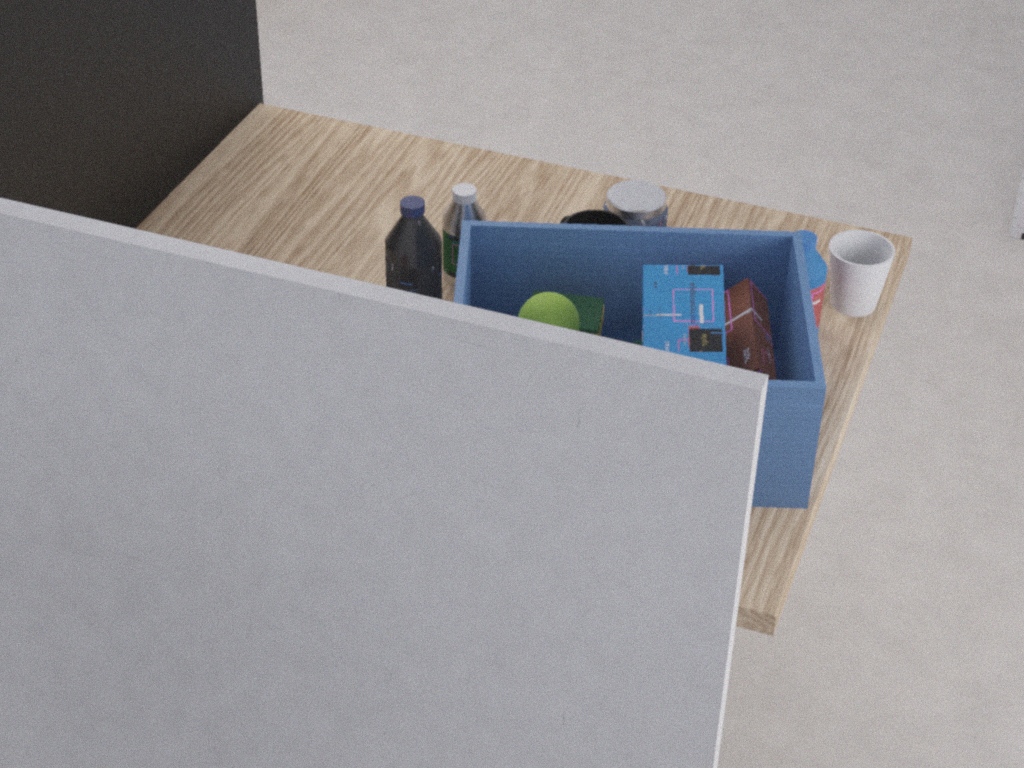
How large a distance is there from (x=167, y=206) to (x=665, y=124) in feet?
5.827

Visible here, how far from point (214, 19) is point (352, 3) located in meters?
2.005

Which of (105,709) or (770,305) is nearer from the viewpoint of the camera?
(105,709)

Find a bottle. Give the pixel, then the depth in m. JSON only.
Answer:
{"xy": [414, 252], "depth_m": 2.166}

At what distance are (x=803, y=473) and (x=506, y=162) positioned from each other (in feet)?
2.630

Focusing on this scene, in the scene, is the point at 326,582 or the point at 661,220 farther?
the point at 661,220

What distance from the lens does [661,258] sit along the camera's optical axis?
2.159m

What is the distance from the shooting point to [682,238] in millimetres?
2141

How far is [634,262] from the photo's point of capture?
85.19 inches

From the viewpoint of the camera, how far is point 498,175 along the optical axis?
8.380 ft

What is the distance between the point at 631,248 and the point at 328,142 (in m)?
0.647

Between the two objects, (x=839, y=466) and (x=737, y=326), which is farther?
(x=839, y=466)

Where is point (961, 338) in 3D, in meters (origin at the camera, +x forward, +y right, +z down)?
(3.405, 0.844, -0.085)

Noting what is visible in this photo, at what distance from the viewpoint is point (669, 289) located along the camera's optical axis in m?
2.017

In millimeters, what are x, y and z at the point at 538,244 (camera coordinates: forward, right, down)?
(2153, 31, -166)

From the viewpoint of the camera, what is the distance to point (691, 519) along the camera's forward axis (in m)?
1.403

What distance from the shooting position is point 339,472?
59.50 inches

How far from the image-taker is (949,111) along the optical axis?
4.089 metres
